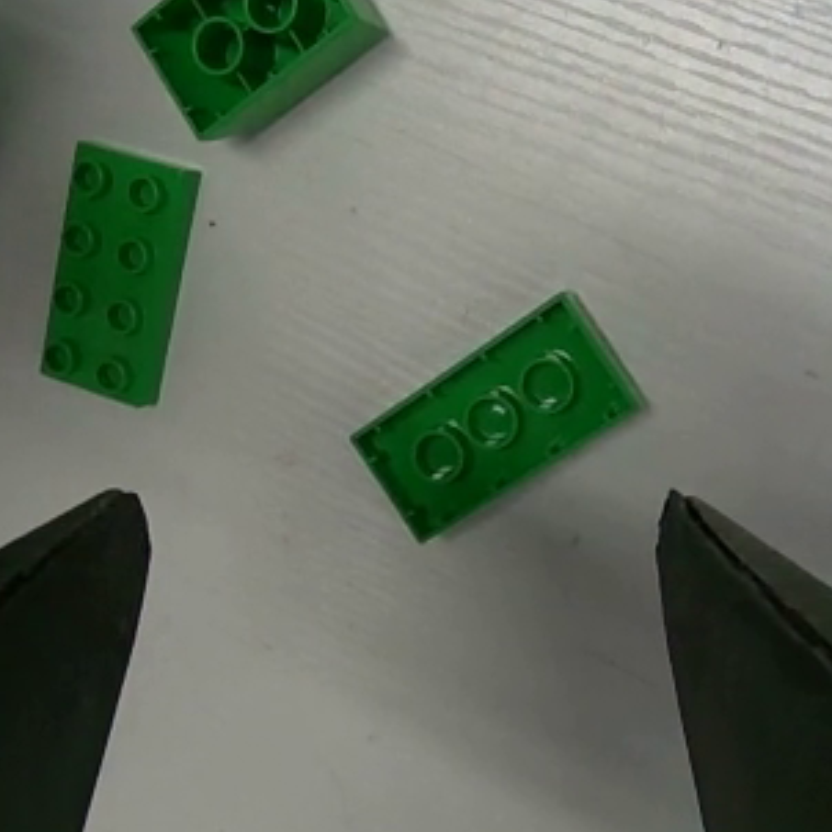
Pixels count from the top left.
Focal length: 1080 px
### Taking horizontal pixel position as a number rising toward the right, does the green brick @ (546,384) score higher than the green lego @ (271,17)?
Yes.

### Were the photo printed and hung upside down on a wall, which of the green brick @ (546,384) or the green lego @ (271,17) would be seen nearer the ceiling?
The green brick.

### Would pushing the green brick @ (546,384) to the right, as seen from the camera, move it toward the green lego @ (271,17)?
No.

